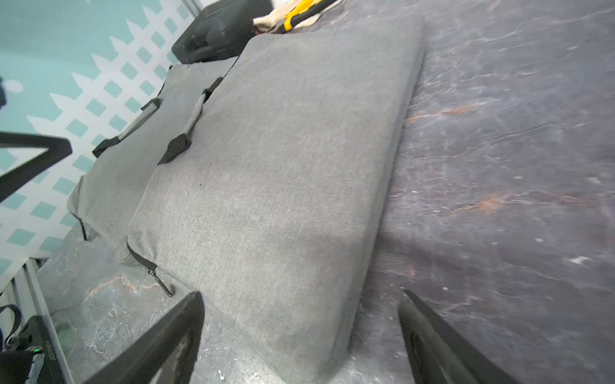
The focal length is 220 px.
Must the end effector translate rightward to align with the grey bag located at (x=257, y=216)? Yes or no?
No
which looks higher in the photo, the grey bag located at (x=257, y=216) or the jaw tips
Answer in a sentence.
The grey bag located at (x=257, y=216) is higher in the photo.
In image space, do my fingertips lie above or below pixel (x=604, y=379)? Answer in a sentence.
In the camera image, the fingertips are above pixel (x=604, y=379).
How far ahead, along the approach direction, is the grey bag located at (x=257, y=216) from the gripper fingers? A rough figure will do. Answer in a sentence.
Along where the gripper points, the separation between its tips and the grey bag located at (x=257, y=216) is 11 cm.
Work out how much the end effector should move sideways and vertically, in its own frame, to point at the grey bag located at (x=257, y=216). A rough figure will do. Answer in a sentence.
The in-plane displacement from the gripper axis to the grey bag located at (x=257, y=216) amounts to 5 cm left and 3 cm down.
